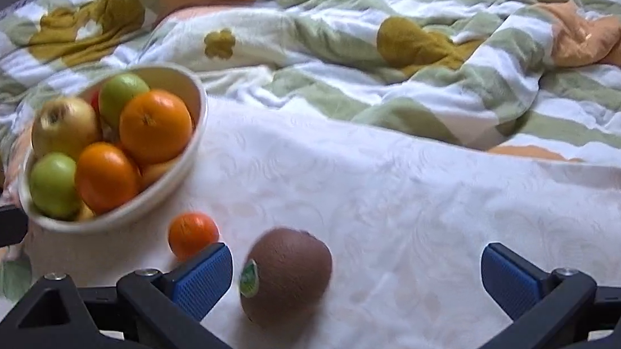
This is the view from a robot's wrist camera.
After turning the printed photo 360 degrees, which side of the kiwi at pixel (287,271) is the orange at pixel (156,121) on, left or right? left
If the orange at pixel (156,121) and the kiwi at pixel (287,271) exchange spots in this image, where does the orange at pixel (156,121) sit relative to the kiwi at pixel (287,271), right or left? right
